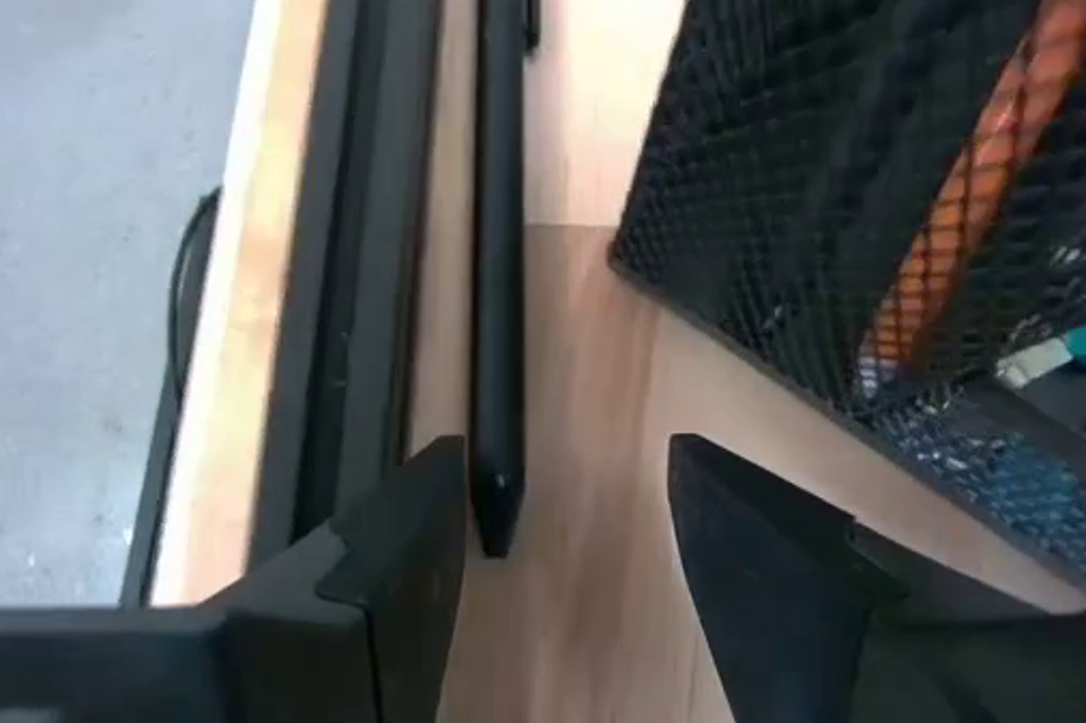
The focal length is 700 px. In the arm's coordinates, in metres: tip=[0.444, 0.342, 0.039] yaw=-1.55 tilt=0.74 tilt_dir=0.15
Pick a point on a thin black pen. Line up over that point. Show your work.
Thin black pen: pixel (496, 337)
Spot straight below the gripper: (573, 483)
Error right in the image ≈ -0.012 m
Error up in the image ≈ 0.024 m
Image right, in the arm's axes = (cos(yaw), sin(yaw)) = (cos(-1.55), sin(-1.55)) = (0.021, -1.000)
Image up, in the arm's axes = (-sin(yaw), cos(yaw)) = (1.000, 0.021)
Move = error right × image right + error up × image up = -0.012 × (0.021, -1.000) + 0.024 × (1.000, 0.021) = (0.024, 0.013) m
Goal = tip + move = (0.444, 0.342) + (0.024, 0.013) = (0.468, 0.355) m
Distance to move = √(0.024² + 0.013²) = 0.027 m
Lined up before the move (within 0.02 m)? 0.027 ≥ 0.02, so no
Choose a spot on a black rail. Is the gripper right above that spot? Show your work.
Black rail: pixel (376, 230)
Spot straight below the gripper: (573, 483)
Error right in the image ≈ -0.032 m
Error up in the image ≈ 0.042 m
Image right, in the arm's axes = (cos(yaw), sin(yaw)) = (cos(-1.55), sin(-1.55)) = (0.021, -1.000)
Image up, in the arm's axes = (-sin(yaw), cos(yaw)) = (1.000, 0.021)
Move = error right × image right + error up × image up = -0.032 × (0.021, -1.000) + 0.042 × (1.000, 0.021) = (0.041, 0.033) m
Goal = tip + move = (0.444, 0.342) + (0.041, 0.033) = (0.485, 0.375) m
Distance to move = √(0.041² + 0.033²) = 0.053 m
Lined up (within 0.02 m)? 0.053 ≥ 0.02, so no
